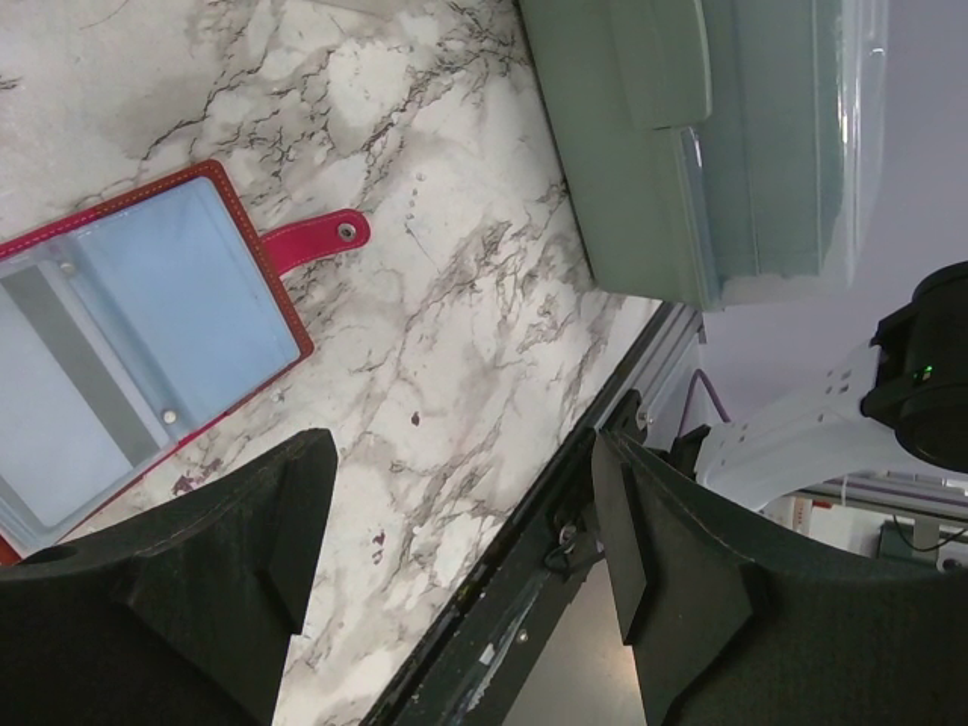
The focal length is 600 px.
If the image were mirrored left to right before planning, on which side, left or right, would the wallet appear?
Right.
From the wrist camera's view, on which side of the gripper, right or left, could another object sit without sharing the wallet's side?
Right.
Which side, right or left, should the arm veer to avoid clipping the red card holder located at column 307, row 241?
Right.
